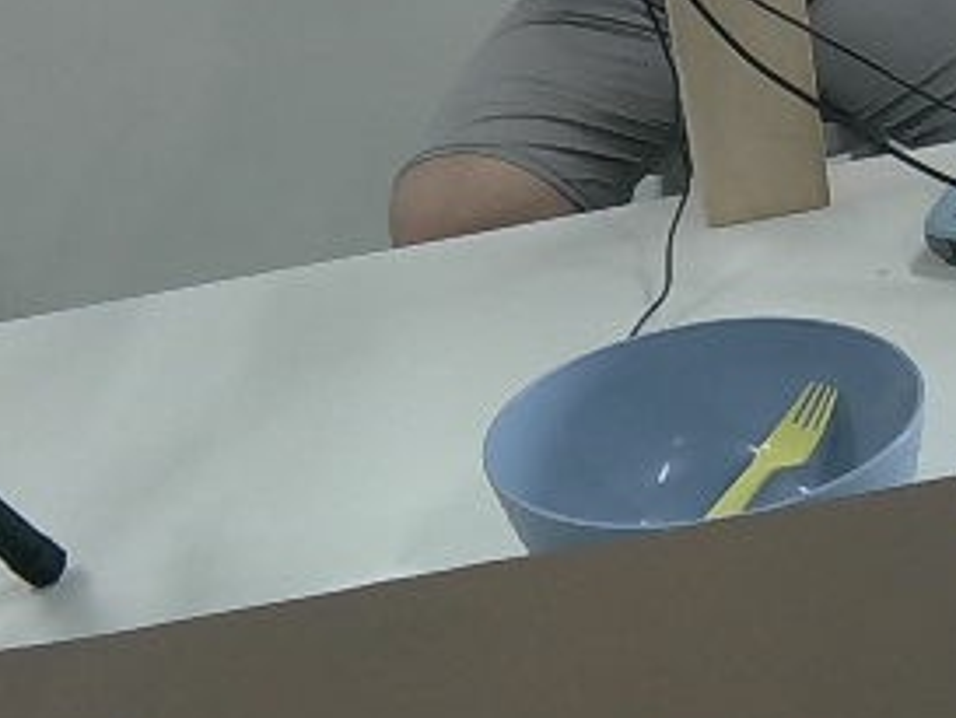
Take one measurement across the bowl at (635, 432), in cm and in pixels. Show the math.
Actual size ≈ 19.5 cm
Opposite edges: (483, 463), (920, 380)
Size in the image = √((920 - 483)² + (463 - 380)²) = 445 px
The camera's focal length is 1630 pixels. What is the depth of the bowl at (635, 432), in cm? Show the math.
Depth = focal length × actual size / size in the image = 1630 × 19.5 / 445 = 71.4 cm
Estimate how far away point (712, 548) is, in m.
0.602
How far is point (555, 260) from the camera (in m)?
1.179
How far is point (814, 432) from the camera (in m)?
0.769
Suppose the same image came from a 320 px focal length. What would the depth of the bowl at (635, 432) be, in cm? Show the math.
Depth = focal length × actual size / size in the image = 320 × 19.5 / 445 = 14.0 cm
